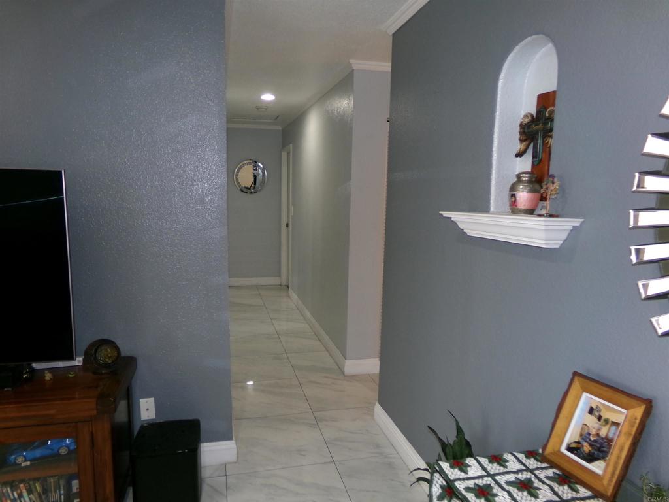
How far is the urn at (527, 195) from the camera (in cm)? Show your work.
Endpoints: (524, 171), (524, 214)
True span ~ 15.3 cm
Span in pixels = 214 - 171 = 43 px
Focal length ~ 460 px
Distance = focal length * true span / span in pixels = 460 * 15.3 / 43 = 163.7 cm
